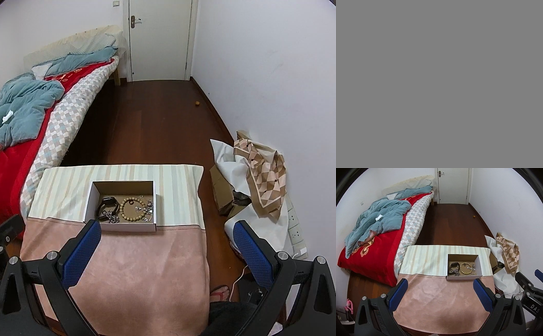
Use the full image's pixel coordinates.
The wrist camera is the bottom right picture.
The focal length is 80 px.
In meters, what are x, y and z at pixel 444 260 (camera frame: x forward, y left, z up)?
(0.467, -0.022, -0.029)

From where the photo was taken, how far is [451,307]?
326 millimetres

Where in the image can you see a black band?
[452, 266]

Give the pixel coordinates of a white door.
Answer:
(452, 184)

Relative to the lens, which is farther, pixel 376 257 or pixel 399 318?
pixel 376 257

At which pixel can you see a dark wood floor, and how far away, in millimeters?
[452,220], 1437 millimeters

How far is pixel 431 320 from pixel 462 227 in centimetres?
137.2

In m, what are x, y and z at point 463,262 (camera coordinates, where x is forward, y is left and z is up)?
(0.453, -0.138, -0.039)

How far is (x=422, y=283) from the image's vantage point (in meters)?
0.398

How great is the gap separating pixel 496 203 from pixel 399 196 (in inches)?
78.39

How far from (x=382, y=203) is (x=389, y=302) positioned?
117.1cm

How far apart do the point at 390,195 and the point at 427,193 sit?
1.031m

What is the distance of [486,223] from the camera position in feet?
4.074

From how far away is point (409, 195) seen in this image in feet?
4.165

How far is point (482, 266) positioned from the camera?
17.08 inches

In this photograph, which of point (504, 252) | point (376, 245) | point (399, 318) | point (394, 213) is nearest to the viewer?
point (399, 318)

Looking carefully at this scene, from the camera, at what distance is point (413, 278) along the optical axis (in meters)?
0.403

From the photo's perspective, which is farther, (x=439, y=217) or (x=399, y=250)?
(x=439, y=217)

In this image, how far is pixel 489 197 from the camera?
35.25 inches

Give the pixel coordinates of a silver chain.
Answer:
[457,272]

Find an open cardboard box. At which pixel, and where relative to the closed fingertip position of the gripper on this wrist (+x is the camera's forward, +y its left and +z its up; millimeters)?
[463, 277], offset (235, -115, -74)

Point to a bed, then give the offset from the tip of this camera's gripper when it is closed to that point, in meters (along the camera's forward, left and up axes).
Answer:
(375, 245), offset (0.358, 0.537, 0.118)

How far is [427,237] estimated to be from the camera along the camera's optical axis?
1185 millimetres
